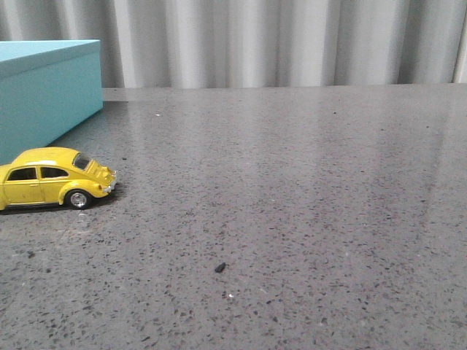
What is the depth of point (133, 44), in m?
0.702
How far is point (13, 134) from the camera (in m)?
0.342
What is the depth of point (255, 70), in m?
0.708
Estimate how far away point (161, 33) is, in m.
0.761
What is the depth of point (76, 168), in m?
0.273
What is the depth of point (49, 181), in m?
0.268
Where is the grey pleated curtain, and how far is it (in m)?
(144, 43), 0.718 m
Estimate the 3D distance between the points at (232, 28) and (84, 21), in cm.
29.2
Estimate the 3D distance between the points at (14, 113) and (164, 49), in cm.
48.7
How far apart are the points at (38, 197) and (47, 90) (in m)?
0.184
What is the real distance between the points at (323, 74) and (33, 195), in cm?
59.7
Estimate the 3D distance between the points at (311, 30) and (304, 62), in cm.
5.9
